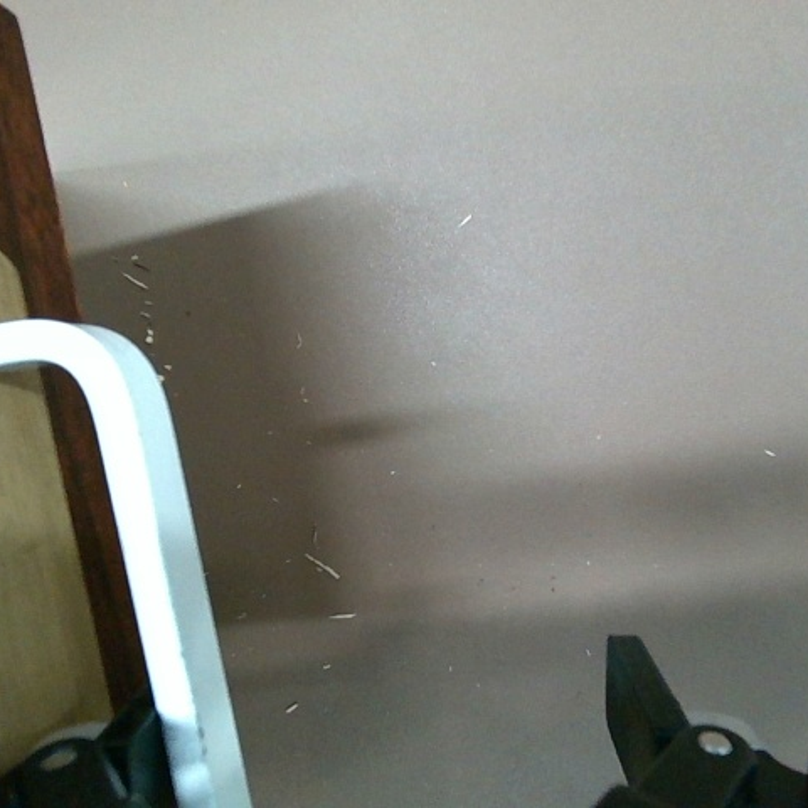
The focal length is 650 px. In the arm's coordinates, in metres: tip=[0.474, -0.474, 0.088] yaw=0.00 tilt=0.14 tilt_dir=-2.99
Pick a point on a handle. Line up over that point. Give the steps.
Handle: pixel (152, 539)
Going straight down, the gripper lands at: (470, 538)
Error right in the image ~ -0.036 m
Error up in the image ~ 0.046 m
Image right, in the arm's axes = (cos(yaw), sin(yaw)) = (cos(0.00), sin(0.00)) = (1.000, 0.000)
Image up, in the arm's axes = (-sin(yaw), cos(yaw)) = (0.000, 1.000)
Move = error right * image right + error up * image up = -0.036 * (1.000, 0.000) + 0.046 * (0.000, 1.000) = (-0.036, 0.046) m
Goal = tip + move = (0.474, -0.474) + (-0.036, 0.046) = (0.438, -0.428) m
Length of the move = sqrt((-0.036)**2 + 0.046**2) = 0.058 m
Lined up already (within 0.02 m)? 0.058 >= 0.02, so no
